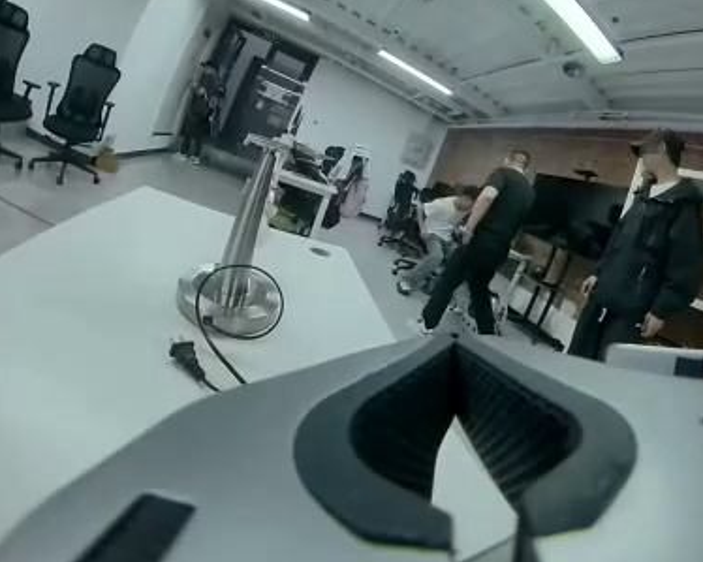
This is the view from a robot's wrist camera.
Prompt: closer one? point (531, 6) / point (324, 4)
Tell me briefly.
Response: Point (531, 6) is closer to the camera.

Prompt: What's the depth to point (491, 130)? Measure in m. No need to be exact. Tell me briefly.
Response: Point (491, 130) sits about 3.5 meters away.

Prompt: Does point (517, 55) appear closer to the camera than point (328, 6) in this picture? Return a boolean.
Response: true

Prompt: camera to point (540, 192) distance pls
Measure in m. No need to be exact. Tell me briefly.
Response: About 2.5 meters from the camera.

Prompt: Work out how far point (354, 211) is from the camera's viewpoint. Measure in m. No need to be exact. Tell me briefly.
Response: 2.7 meters or so.

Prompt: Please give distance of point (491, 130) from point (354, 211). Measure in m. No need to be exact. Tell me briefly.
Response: I get 2.8 meters.

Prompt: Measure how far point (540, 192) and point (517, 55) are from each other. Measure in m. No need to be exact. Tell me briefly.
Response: Estimated: 1.6 meters.

